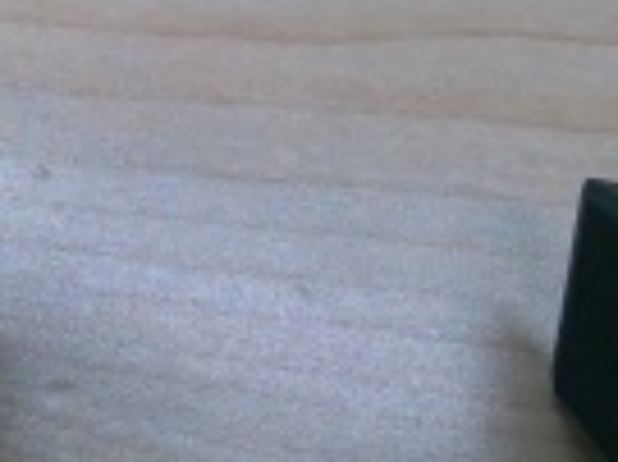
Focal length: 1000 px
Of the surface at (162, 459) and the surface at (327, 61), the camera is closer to the surface at (162, 459).
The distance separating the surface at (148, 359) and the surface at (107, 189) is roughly 22 millimetres.
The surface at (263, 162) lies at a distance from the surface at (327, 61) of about 18 millimetres.
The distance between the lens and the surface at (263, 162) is 122 millimetres.
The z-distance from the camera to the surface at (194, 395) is 108 millimetres.
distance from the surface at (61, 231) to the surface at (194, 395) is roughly 25 millimetres
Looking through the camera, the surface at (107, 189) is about 118 millimetres away.
